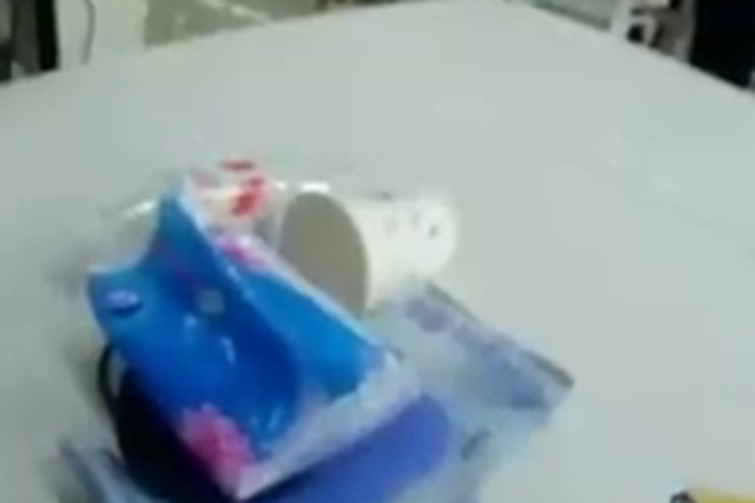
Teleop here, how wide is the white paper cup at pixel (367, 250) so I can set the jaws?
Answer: 0.058 m, roughly.
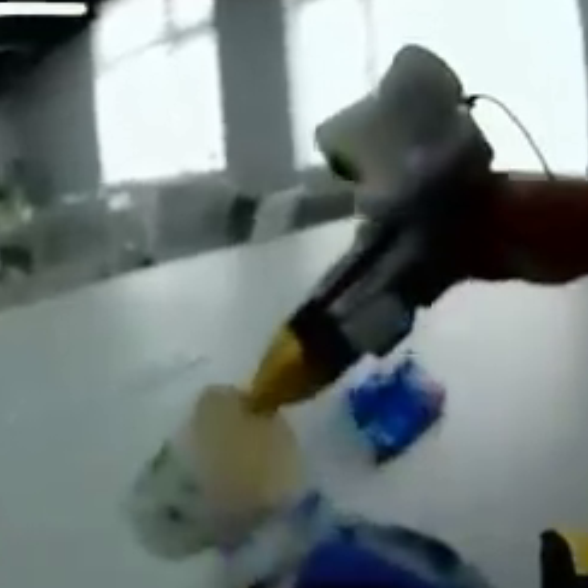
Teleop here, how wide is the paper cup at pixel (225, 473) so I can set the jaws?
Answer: 0.058 m, roughly.
